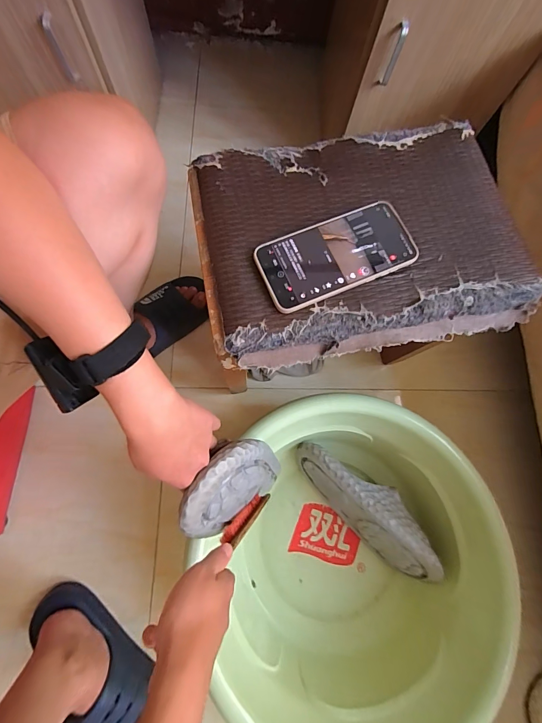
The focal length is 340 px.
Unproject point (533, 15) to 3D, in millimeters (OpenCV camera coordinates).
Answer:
(417, -554, 483)

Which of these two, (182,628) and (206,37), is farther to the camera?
(206,37)

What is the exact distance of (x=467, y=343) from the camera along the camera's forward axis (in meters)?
0.806

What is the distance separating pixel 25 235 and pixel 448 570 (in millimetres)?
756

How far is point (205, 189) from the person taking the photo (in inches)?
14.79

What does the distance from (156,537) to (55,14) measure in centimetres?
90.1

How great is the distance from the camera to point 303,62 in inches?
37.72

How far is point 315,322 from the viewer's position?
0.354 m

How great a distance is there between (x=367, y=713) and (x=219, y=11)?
5.395 feet

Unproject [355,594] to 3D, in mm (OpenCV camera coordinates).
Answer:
(152, 408, 692)

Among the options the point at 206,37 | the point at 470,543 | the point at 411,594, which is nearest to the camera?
the point at 470,543

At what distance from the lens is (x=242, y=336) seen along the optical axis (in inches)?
13.48

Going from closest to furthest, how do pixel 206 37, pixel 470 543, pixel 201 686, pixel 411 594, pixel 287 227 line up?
pixel 201 686 → pixel 287 227 → pixel 470 543 → pixel 411 594 → pixel 206 37

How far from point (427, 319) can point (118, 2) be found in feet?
2.981

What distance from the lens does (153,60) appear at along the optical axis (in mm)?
771

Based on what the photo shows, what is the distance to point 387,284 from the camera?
0.363 m

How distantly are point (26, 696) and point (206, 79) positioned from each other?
1.378 m

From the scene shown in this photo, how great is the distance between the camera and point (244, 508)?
1.618 ft

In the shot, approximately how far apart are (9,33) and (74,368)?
63.2 centimetres

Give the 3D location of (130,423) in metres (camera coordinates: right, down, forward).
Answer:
(-0.122, 0.050, 0.307)

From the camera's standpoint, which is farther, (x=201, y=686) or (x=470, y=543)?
(x=470, y=543)

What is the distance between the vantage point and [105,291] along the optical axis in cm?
27.4

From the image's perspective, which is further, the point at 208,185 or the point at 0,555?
the point at 0,555
